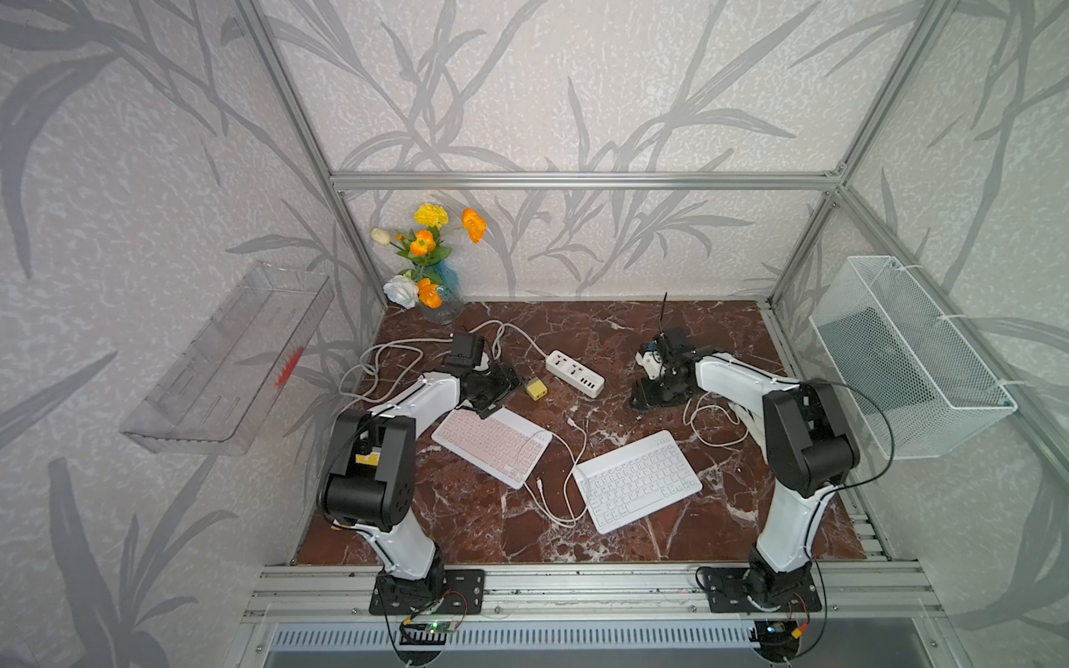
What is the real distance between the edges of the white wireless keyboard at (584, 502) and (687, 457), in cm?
25.3
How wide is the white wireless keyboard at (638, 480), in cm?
14.8
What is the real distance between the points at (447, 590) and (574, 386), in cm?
50.2
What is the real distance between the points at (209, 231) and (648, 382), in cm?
83.8
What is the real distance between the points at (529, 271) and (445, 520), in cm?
68.8
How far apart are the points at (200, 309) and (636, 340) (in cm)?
92.7
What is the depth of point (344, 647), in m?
0.705
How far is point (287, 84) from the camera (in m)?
0.795
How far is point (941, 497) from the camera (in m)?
0.736
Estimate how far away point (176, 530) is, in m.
0.611
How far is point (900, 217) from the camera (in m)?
0.826
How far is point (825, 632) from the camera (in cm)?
70.2
